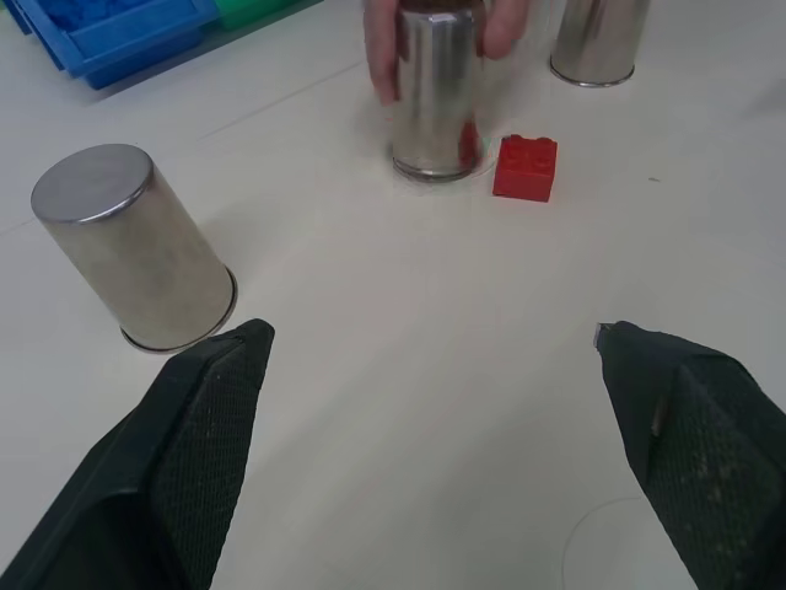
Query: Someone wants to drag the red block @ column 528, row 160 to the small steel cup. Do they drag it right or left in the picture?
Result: left
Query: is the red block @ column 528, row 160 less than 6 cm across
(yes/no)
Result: Yes.
